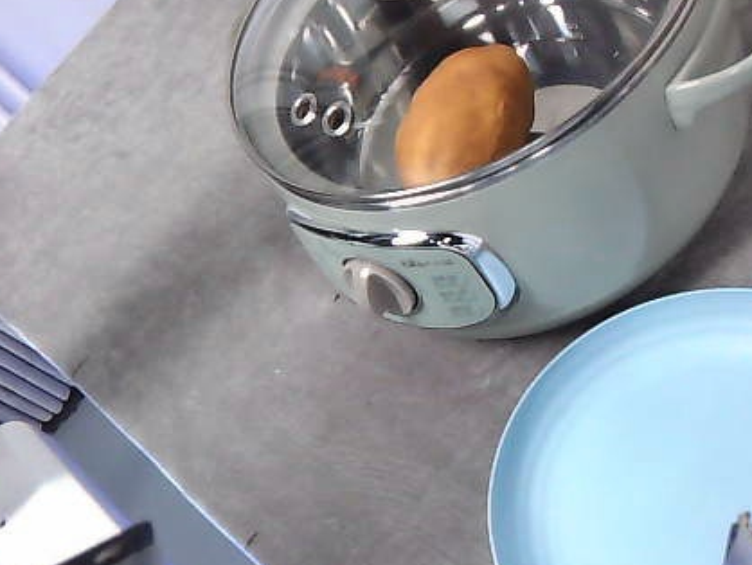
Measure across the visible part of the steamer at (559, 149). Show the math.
Physical size ≈ 23.8 cm
Edge pixels: (245, 149), (742, 149)
Apparent size = 742 − 245 = 497 px
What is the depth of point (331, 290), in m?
0.522
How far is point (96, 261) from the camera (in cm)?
63.1
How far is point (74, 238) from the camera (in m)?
0.657
